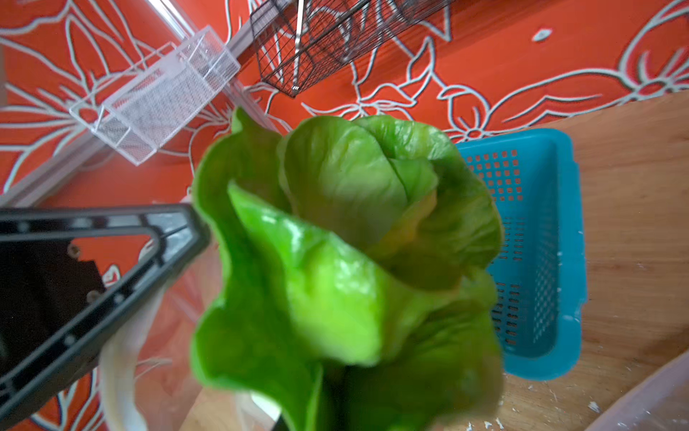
<question>quick q: the spot at (140, 72) farther from cam than the spot at (539, 101)? (Y/N)</question>
<answer>Y</answer>
<question>Please tell me the depth of the spot at (131, 100) as seen from the camera. Report lengths in cm. A rough figure will do.</question>
<answer>I'd estimate 40cm.</answer>
<question>how far away is the spot at (491, 40) from the camera in this shot
Report lengths in cm. A rough figure will do.</question>
<answer>41cm or so.</answer>
<question>What's the range from the camera to the spot at (482, 119)? Report lengths in cm. A rough figure will do.</question>
<answer>Somewhere near 51cm.</answer>
<question>For the log: distance between the spot at (539, 101) and the spot at (230, 111)? Report lengths in cm. A rough figure will do.</question>
<answer>Estimated: 71cm.</answer>
<question>Is the spot at (343, 30) or is the spot at (230, 111) the farther one from the camera?</question>
<answer>The spot at (230, 111) sits farther back.</answer>
